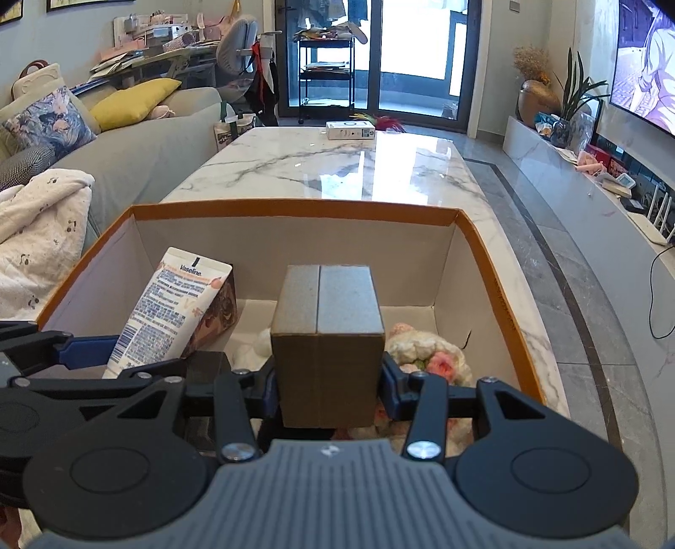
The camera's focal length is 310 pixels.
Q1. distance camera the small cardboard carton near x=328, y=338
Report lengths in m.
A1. 0.102 meters

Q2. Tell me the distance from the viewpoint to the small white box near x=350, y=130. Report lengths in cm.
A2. 70.8 centimeters

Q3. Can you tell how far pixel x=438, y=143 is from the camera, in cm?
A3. 74.2 centimeters

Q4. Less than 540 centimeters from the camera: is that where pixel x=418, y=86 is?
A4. yes

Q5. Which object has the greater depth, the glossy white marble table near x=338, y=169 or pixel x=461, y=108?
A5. pixel x=461, y=108

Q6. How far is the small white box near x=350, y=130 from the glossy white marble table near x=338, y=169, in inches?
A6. 8.2 inches

